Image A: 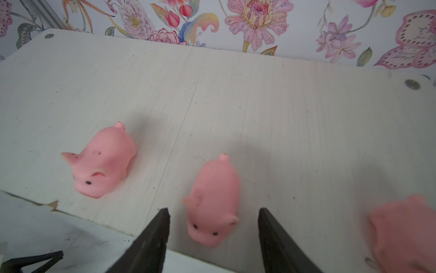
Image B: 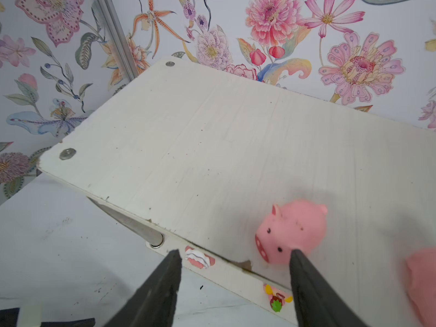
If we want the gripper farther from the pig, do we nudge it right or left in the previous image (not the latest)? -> right
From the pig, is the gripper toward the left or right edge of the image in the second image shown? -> left
